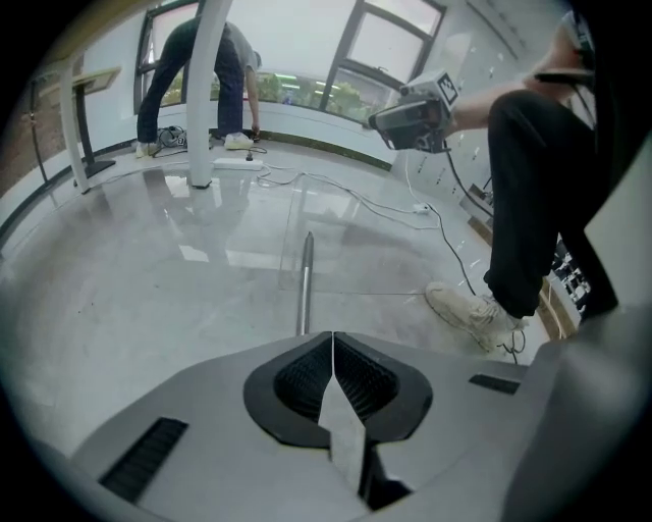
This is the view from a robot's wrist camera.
- farther of the point at x=234, y=136 and the point at x=320, y=271: The point at x=234, y=136
- line length the point at x=430, y=183 to the point at x=469, y=268: 133 centimeters
- distance camera to the point at x=194, y=210: 31 centimeters
- depth of the point at x=304, y=253: 31 centimeters
- the point at x=469, y=268 z distance from camera: 51 centimeters
- estimated 3D distance, the point at x=320, y=271 to the point at x=234, y=136: 111 centimeters
- range to the point at x=304, y=251: 32 centimeters
